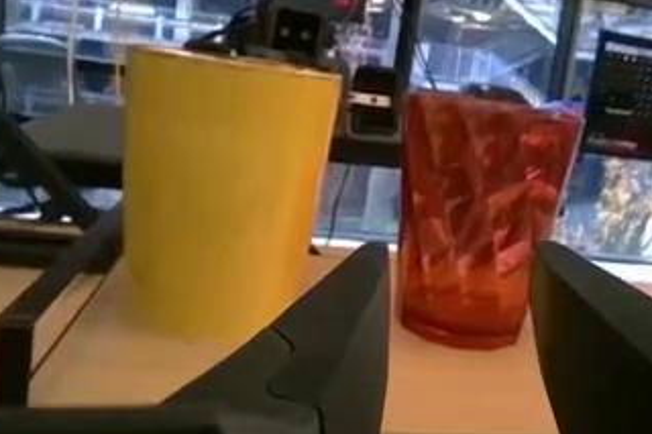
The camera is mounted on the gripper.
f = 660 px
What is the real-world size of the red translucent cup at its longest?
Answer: approximately 117mm
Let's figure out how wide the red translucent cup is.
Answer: approximately 72mm
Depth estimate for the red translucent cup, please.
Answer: approximately 302mm
